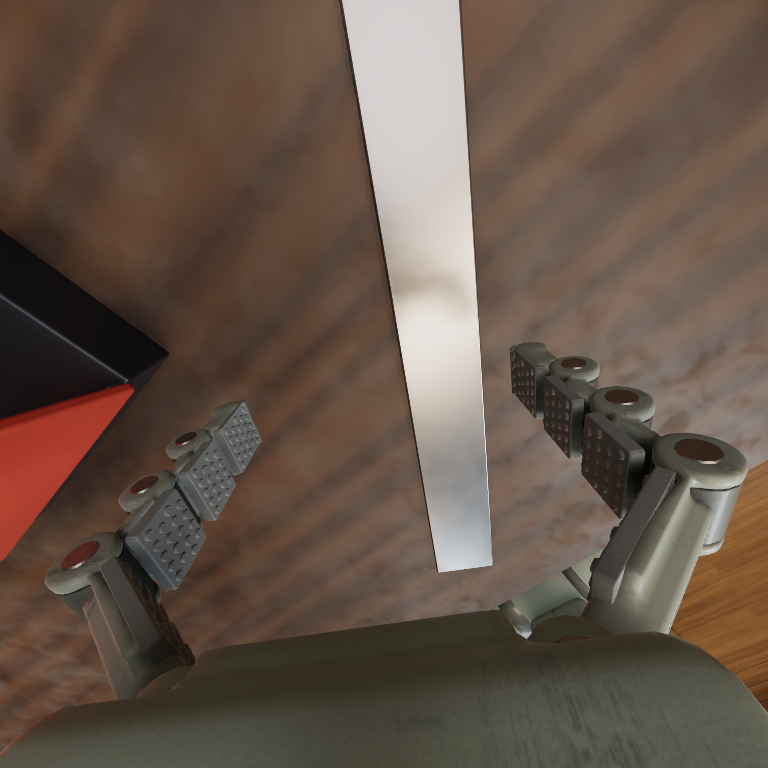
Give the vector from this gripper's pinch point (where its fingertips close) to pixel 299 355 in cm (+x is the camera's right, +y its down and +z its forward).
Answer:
(-5.0, -2.3, 6.0)

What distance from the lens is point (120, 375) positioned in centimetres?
17.1

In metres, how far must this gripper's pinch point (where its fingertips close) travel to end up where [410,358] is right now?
0.065

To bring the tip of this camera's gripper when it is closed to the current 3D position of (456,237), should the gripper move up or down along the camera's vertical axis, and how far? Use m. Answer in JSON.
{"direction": "up", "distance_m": 0.083}

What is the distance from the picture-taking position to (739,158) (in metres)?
0.167

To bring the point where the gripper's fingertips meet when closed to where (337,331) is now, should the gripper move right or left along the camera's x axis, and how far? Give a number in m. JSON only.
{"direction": "left", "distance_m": 0.026}

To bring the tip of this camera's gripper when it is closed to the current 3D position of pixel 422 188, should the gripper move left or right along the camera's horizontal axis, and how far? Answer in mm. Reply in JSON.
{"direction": "right", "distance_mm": 22}

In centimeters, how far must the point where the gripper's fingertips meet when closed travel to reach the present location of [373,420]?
8.5

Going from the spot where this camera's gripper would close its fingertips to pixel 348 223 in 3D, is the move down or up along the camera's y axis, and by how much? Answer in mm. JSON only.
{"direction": "up", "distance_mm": 90}

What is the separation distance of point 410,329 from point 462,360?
39 millimetres

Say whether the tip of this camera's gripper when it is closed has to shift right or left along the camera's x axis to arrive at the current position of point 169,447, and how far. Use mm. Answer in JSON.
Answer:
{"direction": "left", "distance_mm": 75}

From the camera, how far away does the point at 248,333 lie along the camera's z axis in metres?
0.203

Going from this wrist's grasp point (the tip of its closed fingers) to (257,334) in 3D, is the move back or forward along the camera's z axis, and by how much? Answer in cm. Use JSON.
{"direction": "forward", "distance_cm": 5.4}

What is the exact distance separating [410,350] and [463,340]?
0.033 m

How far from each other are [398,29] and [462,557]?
34.1cm

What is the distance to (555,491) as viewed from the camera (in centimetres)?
26.3

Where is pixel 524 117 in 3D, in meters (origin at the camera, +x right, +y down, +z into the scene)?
(0.066, -0.126, 0.159)

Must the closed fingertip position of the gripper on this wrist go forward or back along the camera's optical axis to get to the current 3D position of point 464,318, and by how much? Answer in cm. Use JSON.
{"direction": "forward", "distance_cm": 4.8}

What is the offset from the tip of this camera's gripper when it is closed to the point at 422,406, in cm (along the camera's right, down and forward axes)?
(2.8, 1.0, 7.4)

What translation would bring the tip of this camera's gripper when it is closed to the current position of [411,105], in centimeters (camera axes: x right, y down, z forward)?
(1.5, -13.3, 0.4)
